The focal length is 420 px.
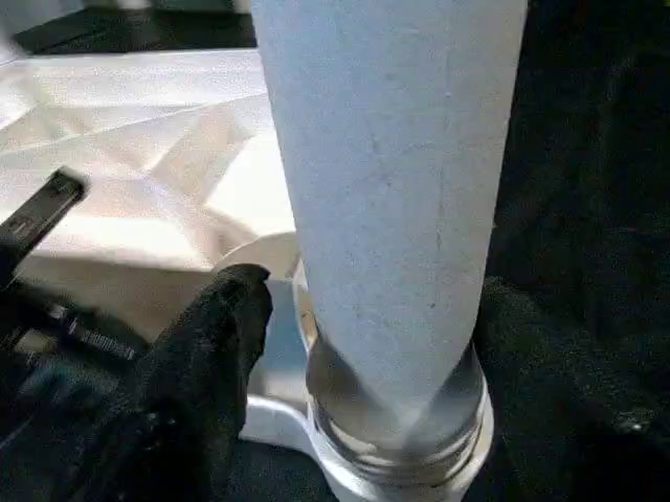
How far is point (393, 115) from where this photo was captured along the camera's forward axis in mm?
60

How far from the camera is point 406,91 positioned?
58 millimetres

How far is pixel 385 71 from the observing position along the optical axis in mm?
57

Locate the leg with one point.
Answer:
[387, 157]
